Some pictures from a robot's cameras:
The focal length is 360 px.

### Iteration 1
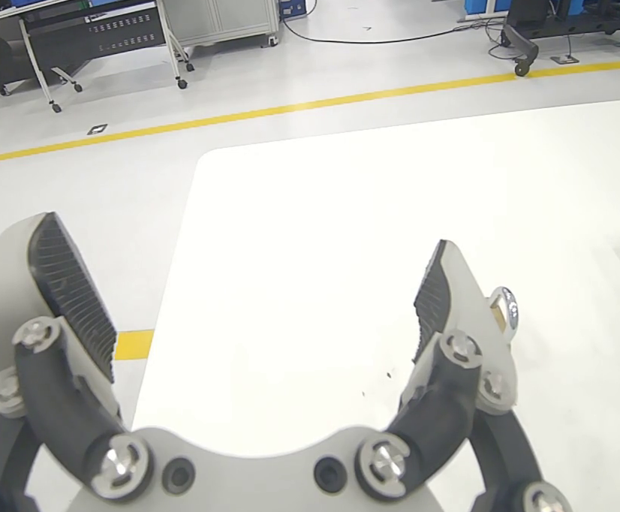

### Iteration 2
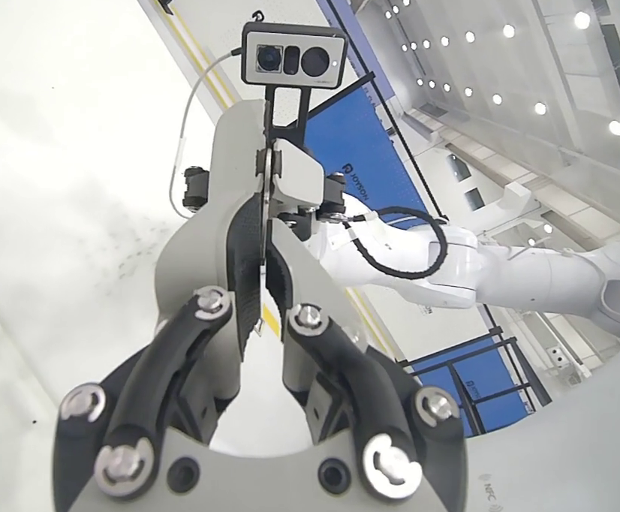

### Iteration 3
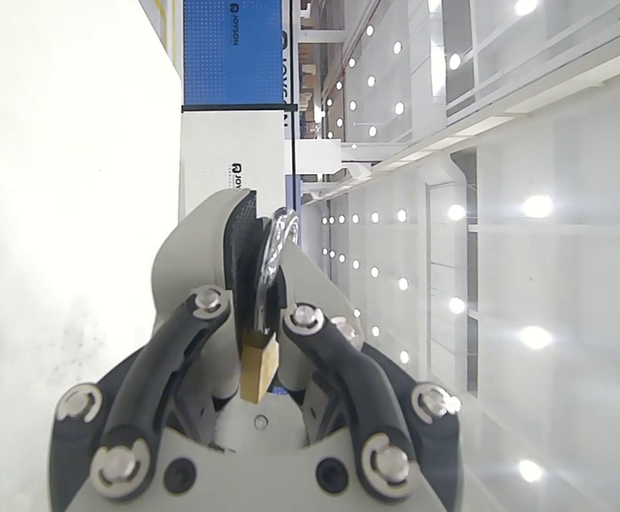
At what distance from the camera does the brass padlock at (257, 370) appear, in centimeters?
Looking through the camera, the brass padlock at (257, 370) is about 11.3 centimeters away.
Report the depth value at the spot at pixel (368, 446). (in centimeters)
From where the picture was taken, the spot at pixel (368, 446) is about 6.7 centimeters away.
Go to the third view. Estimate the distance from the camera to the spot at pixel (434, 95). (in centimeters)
The distance between the lens and the spot at pixel (434, 95) is 501.9 centimeters.
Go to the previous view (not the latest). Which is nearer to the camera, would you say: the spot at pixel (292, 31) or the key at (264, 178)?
Looking at the spot at pixel (292, 31) and the key at (264, 178), what sits nearer the lens is the key at (264, 178).
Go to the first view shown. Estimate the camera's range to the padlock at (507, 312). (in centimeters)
Along the camera's viewing axis, the padlock at (507, 312) is 25.8 centimeters out.
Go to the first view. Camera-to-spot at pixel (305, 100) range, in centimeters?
The camera depth at the spot at pixel (305, 100) is 218.5 centimeters.
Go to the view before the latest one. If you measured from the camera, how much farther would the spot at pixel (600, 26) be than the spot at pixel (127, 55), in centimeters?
Measured from the camera, the spot at pixel (600, 26) sits behind the spot at pixel (127, 55) by 345.2 centimeters.
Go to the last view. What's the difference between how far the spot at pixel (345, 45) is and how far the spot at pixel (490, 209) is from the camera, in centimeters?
How much farther the spot at pixel (345, 45) is than the spot at pixel (490, 209) from the camera: 116.5 centimeters.
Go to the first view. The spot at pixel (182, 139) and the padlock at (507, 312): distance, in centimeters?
The vector from the spot at pixel (182, 139) to the padlock at (507, 312) has a length of 206.1 centimeters.
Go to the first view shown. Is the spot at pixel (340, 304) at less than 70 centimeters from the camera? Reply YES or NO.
YES
